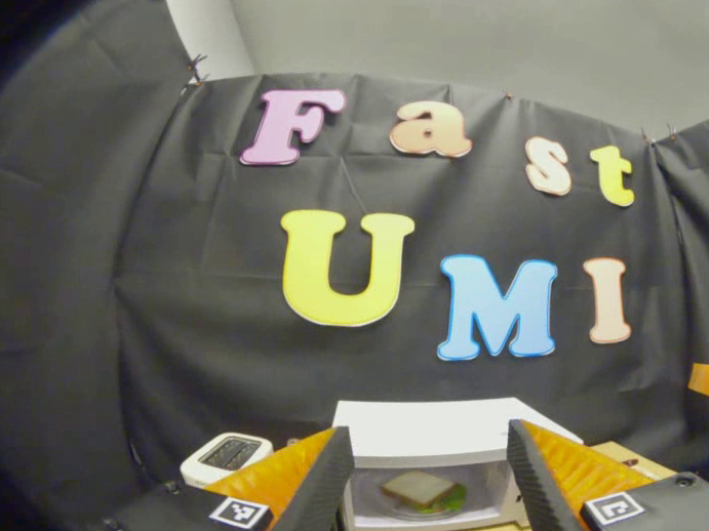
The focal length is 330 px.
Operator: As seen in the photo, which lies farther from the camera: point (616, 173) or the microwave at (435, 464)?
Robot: point (616, 173)
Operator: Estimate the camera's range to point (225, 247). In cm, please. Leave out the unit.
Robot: 84.9
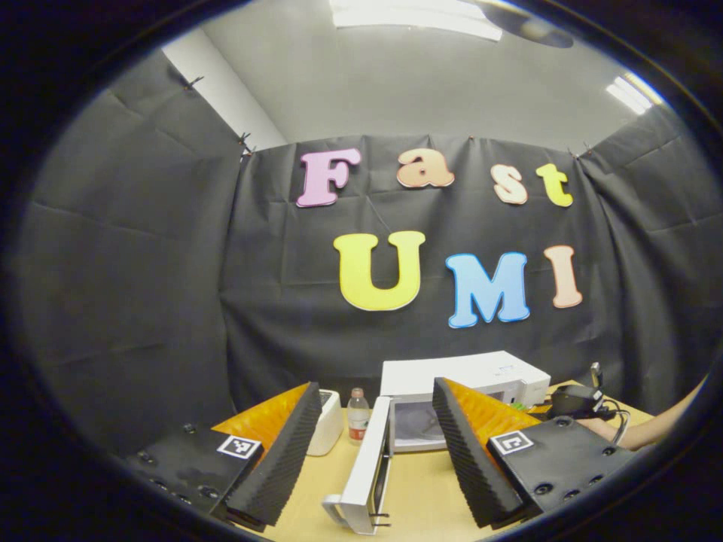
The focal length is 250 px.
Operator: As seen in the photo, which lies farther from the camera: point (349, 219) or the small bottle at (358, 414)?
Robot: point (349, 219)
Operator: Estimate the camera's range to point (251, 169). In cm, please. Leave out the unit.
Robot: 104.4
